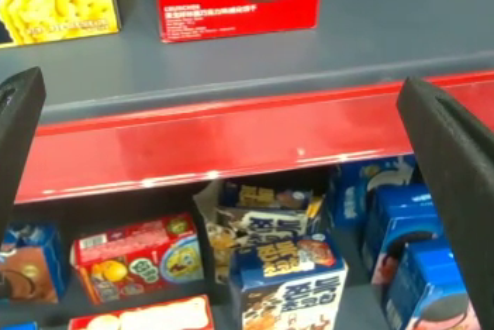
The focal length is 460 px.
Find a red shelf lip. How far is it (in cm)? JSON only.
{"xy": [223, 138], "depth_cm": 25.2}
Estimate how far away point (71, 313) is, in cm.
62.1
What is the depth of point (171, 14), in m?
0.281
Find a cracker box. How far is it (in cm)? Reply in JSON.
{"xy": [171, 326], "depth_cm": 50.3}
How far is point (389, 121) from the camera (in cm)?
25.5
